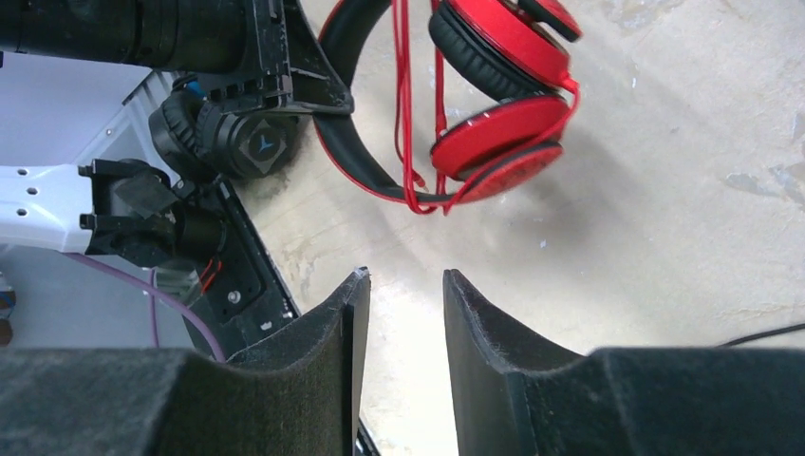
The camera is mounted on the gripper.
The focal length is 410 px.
Question: Sliding the red headphones at (498, 147) away from the small black headphones at (211, 142)? Push it left or right, as the camera sees it?
Answer: right

Question: Would sliding the red headphones at (498, 147) a little leftward in the image bring it nearer to the small black headphones at (211, 142)?
Answer: yes

Question: Would the camera flash's light be stronger by the time it reached the small black headphones at (211, 142) than at the red headphones at (498, 147)?
Answer: no

Question: After exchanging the positions of the small black headphones at (211, 142) and the red headphones at (498, 147), would the camera see the red headphones at (498, 147) as the nearer of the two?
Answer: no

